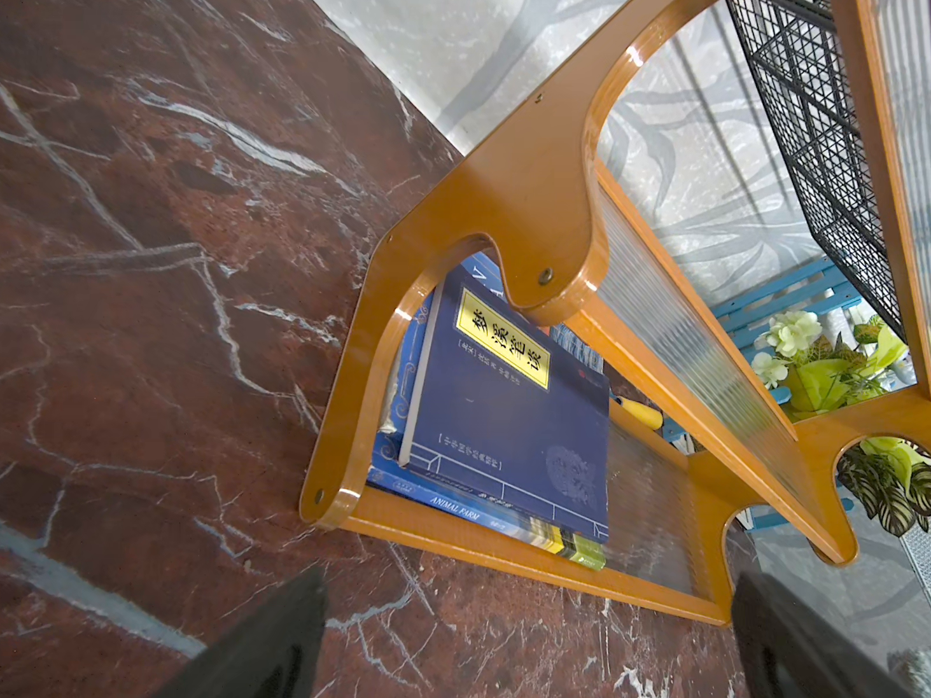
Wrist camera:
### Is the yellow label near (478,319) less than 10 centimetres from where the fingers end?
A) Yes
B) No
B) No

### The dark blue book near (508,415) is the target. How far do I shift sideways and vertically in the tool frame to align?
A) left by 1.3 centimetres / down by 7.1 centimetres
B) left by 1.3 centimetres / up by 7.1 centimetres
A) left by 1.3 centimetres / down by 7.1 centimetres

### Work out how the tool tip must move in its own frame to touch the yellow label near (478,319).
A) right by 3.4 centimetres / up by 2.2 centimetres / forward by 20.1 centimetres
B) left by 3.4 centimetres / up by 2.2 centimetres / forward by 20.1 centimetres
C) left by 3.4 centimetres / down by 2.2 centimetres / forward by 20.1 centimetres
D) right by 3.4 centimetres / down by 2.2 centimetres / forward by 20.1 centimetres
C) left by 3.4 centimetres / down by 2.2 centimetres / forward by 20.1 centimetres

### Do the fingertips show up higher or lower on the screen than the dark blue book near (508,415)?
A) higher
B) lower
B) lower

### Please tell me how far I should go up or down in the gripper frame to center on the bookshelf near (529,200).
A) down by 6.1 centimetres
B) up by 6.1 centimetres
B) up by 6.1 centimetres

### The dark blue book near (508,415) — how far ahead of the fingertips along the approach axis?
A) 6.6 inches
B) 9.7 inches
A) 6.6 inches

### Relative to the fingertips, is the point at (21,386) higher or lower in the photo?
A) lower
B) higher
B) higher

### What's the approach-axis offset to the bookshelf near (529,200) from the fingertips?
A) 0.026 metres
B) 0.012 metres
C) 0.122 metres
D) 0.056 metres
C) 0.122 metres

